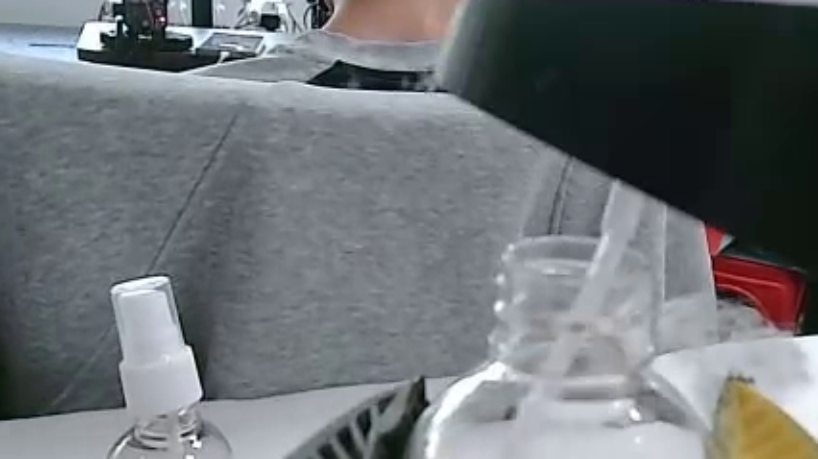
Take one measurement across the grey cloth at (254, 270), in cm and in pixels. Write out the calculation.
Actual size ≈ 17.7 cm
Opposite edges: (254, 83), (254, 396)
Size in the image = 396 − 83 = 313 px
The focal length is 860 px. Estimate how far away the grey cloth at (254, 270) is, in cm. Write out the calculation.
Distance from the camera = focal length × actual size ÷ size in the image = 860 × 17.7 ÷ 313 = 48.6 cm
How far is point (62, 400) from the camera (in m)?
0.492
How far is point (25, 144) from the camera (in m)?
0.445
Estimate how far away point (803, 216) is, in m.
0.084
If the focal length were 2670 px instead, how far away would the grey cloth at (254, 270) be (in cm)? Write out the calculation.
Distance from the camera = focal length × actual size ÷ size in the image = 2670 × 17.7 ÷ 313 = 151.0 cm
